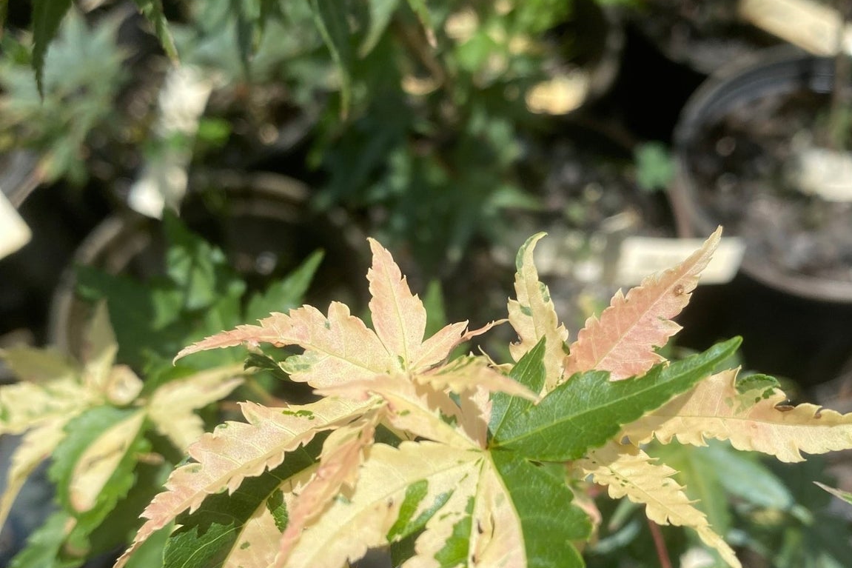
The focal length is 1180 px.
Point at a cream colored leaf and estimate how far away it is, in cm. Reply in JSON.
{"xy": [759, 420], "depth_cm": 21.1}
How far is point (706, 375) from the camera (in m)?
0.204
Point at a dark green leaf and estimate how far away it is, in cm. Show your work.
Location: (600, 406)
Endpoints: (497, 446), (739, 343)
Apparent span = sqrt((739 - 497)^2 + (446 - 343)^2) = 263 px
True span: about 4.6 cm
Depth = focal length * true span / apparent span = 1180 * 4.6 / 263 = 20.6 cm
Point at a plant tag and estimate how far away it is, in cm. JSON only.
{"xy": [802, 21], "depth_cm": 59.0}
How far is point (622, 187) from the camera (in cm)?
62.0
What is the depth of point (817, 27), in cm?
58.7
